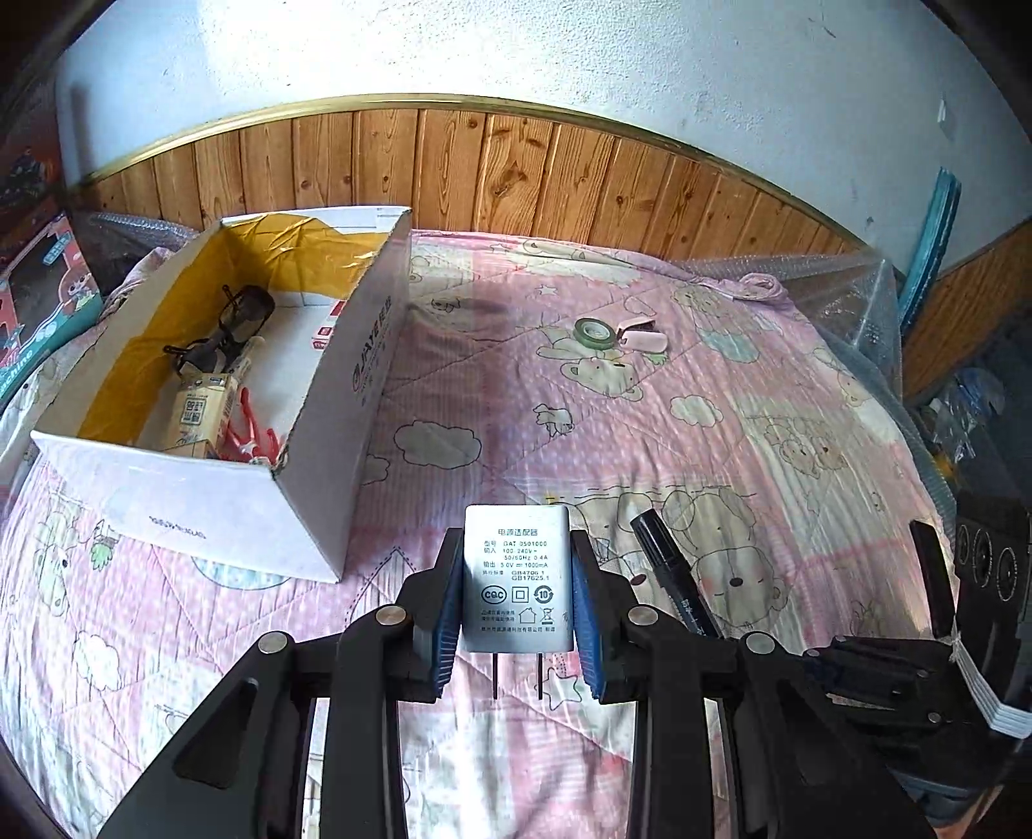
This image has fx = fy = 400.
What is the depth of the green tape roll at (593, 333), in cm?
44.5
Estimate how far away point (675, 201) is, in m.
0.512
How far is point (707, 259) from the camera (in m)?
0.594
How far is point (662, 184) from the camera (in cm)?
49.1
